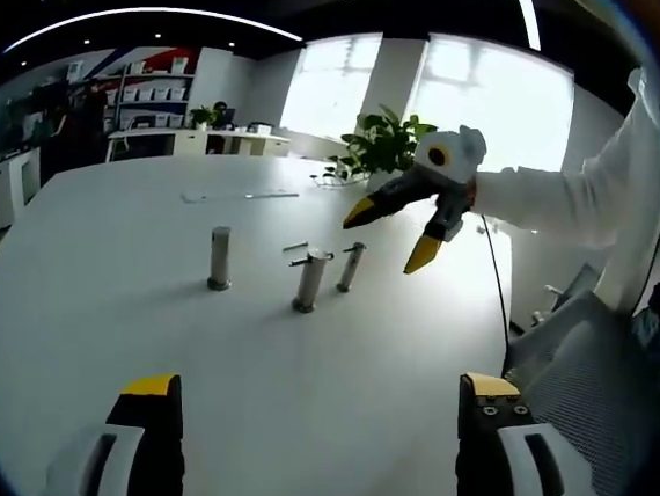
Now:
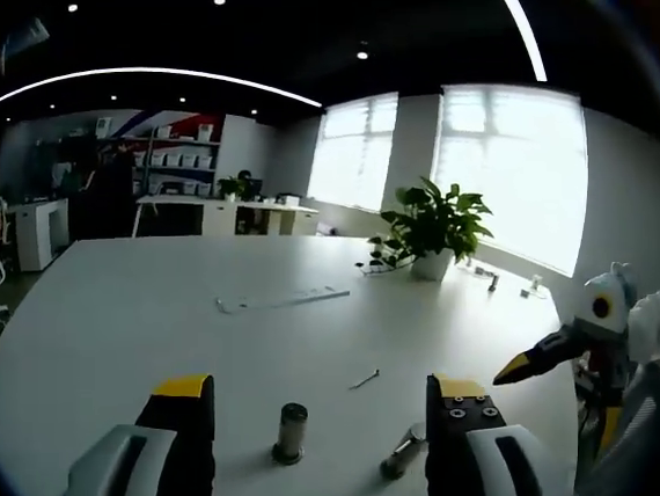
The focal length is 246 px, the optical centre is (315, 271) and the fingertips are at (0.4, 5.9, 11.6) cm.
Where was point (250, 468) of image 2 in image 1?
[189, 292]
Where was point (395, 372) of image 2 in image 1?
[323, 246]
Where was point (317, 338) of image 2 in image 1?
[262, 221]
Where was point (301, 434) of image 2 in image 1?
[226, 259]
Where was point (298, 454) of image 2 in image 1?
[225, 283]
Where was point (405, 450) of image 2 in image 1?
[307, 277]
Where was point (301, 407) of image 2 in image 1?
[228, 230]
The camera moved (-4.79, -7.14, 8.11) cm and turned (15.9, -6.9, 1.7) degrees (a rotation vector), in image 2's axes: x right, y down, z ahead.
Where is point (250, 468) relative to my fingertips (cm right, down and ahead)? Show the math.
In image 1: (189, 292)
Lens distortion: too large to triangulate
Estimated depth ≈ 14.8 cm
Right of the camera ≈ -5.3 cm
Down from the camera ≈ 16.1 cm
From the fingertips = (right, down, depth) - fingertips = (-5.3, 16.1, 14.8) - (0.4, 5.9, 11.6) = (-5.7, 10.2, 3.2) cm
Between the fingers? no
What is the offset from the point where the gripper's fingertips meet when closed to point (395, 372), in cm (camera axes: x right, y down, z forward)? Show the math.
In image 1: (323, 246)
Lens distortion: too large to triangulate
Estimated depth ≈ 30.6 cm
Right of the camera ≈ 11.0 cm
Down from the camera ≈ 13.9 cm
From the fingertips = (right, down, depth) - fingertips = (11.0, 13.9, 30.6) - (0.4, 5.9, 11.6) = (10.6, 8.0, 19.0) cm
Between the fingers? no
